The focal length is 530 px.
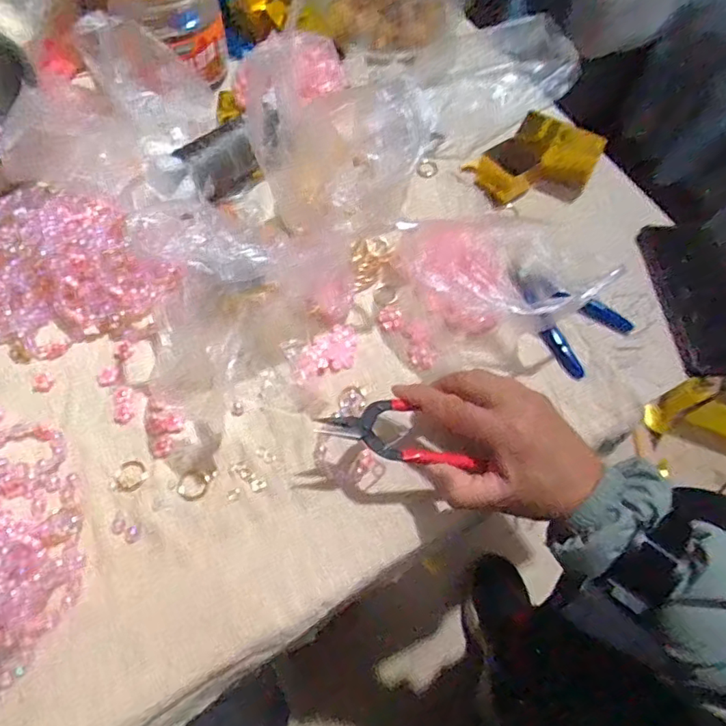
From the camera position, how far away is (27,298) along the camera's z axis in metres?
0.438

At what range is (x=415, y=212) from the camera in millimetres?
535

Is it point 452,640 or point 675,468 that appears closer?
point 452,640

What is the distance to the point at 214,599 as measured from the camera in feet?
1.214

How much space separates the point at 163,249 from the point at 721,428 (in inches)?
40.93

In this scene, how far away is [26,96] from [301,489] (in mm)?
386

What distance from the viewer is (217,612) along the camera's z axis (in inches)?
14.43

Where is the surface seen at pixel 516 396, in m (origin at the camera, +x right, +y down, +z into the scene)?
(0.107, 0.024, 0.371)

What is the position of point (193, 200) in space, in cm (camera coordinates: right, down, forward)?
(-14.6, -14.0, 45.9)

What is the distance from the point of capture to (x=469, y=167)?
542 mm

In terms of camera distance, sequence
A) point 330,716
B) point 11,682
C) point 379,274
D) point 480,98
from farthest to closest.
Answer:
point 330,716
point 480,98
point 379,274
point 11,682

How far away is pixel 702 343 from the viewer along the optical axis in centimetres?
61.9

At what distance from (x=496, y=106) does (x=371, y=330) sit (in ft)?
1.033

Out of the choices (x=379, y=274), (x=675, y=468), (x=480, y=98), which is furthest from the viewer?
(x=675, y=468)

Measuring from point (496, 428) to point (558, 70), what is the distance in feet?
1.489

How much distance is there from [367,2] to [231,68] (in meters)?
0.176

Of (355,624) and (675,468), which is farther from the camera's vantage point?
(675,468)

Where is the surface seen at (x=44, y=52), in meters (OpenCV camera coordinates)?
(-0.335, -0.326, 0.557)

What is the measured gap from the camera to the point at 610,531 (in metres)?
0.349

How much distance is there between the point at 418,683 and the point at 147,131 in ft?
2.684

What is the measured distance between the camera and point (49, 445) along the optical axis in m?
0.404

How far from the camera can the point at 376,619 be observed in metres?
0.830

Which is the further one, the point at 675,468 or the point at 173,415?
the point at 675,468
